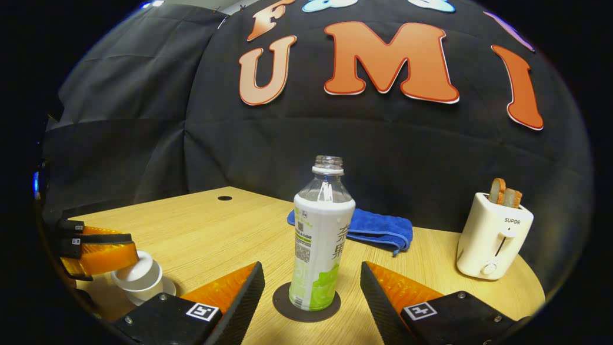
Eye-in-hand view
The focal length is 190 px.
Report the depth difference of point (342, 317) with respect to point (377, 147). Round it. Approximately -26 centimetres
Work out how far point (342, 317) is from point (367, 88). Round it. Approximately 51 centimetres
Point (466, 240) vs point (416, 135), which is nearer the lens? Point (466, 240)
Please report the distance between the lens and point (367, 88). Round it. Approximately 40 centimetres
